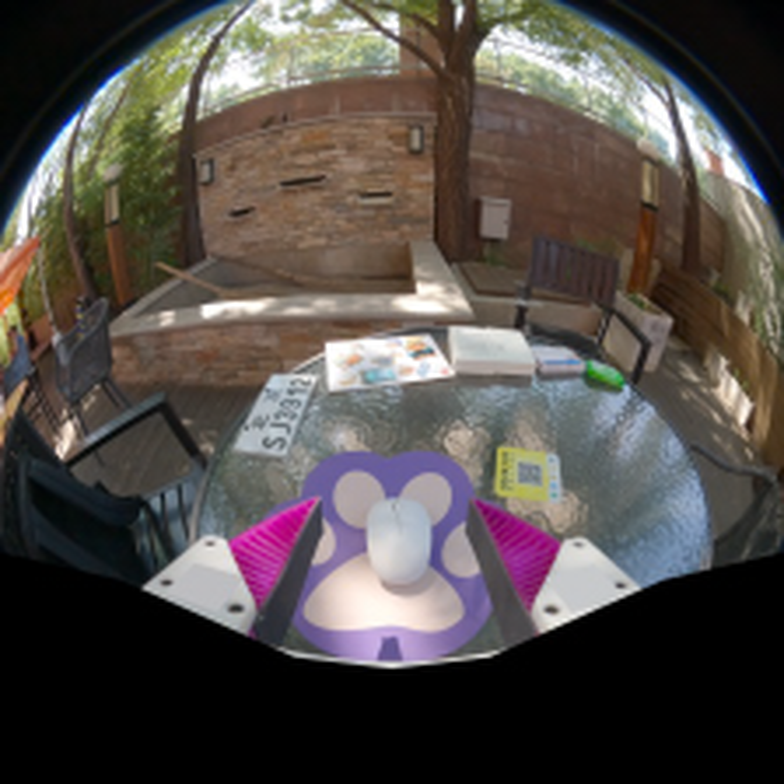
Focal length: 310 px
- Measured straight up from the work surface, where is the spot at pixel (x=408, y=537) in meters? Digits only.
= 0.050
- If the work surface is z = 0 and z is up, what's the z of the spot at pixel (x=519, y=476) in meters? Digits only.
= 0.000
